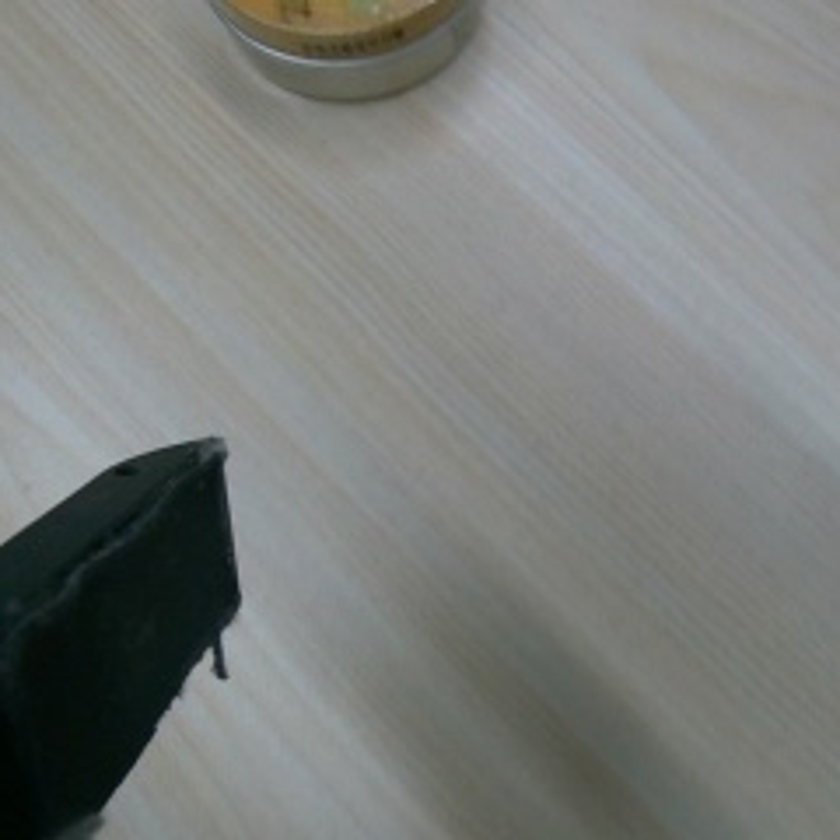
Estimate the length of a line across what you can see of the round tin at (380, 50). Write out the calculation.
True span ≈ 5.1 cm
Opposite edges: (246, 50), (456, 50)
Span in the image = 456 − 246 = 210 px
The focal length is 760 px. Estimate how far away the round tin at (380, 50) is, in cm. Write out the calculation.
Depth = focal length × true span ÷ span in the image = 760 × 5.1 ÷ 210 = 18.5 cm
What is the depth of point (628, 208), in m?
0.188
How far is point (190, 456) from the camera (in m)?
0.082
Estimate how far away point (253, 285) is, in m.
0.180
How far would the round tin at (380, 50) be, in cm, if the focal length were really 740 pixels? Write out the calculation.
Depth = focal length × true span ÷ span in the image = 740 × 5.1 ÷ 210 = 18.0 cm
